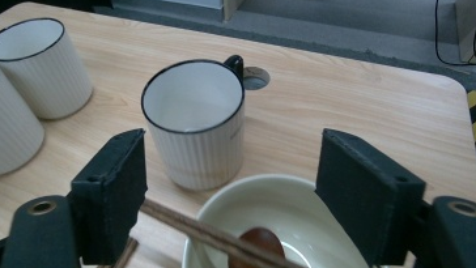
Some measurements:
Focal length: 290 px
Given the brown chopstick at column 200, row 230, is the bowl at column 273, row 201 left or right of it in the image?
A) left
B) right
B)

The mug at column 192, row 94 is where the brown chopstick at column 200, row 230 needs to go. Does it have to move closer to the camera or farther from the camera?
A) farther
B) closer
A)

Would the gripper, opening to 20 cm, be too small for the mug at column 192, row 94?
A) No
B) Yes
A)

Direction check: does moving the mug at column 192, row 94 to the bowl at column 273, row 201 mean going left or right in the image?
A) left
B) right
B)

